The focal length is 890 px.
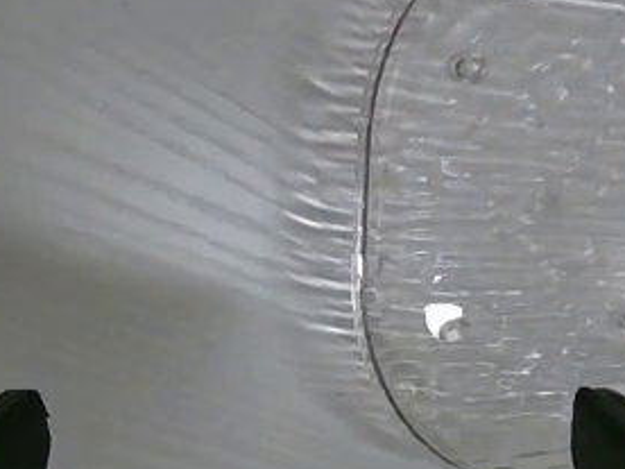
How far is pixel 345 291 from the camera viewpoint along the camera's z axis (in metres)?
0.22

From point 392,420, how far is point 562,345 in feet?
0.19

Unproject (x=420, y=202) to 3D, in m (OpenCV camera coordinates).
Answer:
(0.027, -0.008, 0.222)

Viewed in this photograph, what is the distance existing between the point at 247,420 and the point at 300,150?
64mm

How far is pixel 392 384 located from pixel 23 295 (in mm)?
93

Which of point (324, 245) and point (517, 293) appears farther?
point (517, 293)

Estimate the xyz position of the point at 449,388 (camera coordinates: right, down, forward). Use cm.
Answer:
(3.6, 4.1, 23.2)

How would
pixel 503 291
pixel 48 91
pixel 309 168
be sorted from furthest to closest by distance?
pixel 503 291
pixel 309 168
pixel 48 91

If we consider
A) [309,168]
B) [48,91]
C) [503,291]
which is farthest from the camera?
[503,291]

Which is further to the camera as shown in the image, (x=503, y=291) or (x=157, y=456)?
(x=503, y=291)

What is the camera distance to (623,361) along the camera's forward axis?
0.849 feet

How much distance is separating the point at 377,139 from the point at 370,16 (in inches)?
1.11

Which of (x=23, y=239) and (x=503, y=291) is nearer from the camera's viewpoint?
(x=23, y=239)

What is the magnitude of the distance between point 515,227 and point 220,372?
8.9 centimetres

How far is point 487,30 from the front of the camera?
0.741 feet

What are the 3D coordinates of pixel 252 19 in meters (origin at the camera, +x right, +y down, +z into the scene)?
(-0.013, -0.047, 0.199)

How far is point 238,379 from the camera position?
205mm

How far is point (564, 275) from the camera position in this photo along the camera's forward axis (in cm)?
24.5

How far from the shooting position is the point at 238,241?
0.20m

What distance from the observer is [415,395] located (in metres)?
0.23

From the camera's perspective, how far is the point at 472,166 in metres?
0.23

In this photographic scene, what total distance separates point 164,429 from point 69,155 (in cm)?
6.4

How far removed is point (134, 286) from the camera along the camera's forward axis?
0.633 feet
